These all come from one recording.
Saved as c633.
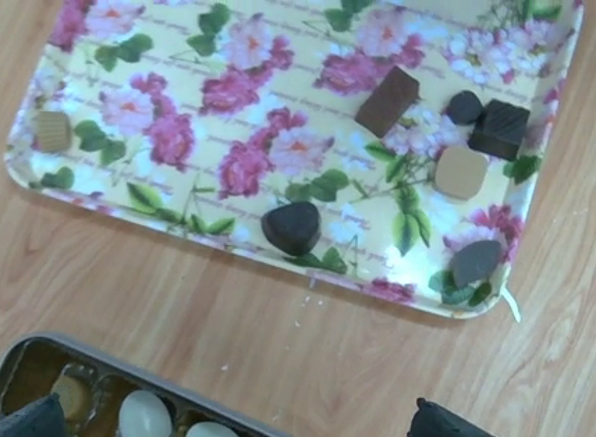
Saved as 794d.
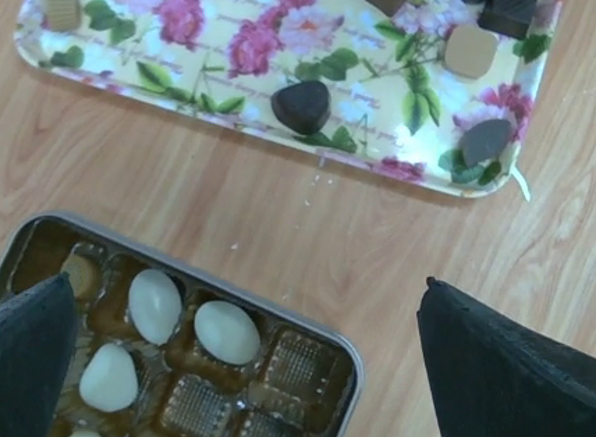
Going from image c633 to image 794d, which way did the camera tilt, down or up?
down
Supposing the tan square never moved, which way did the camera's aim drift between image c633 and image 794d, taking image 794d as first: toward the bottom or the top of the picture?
the top
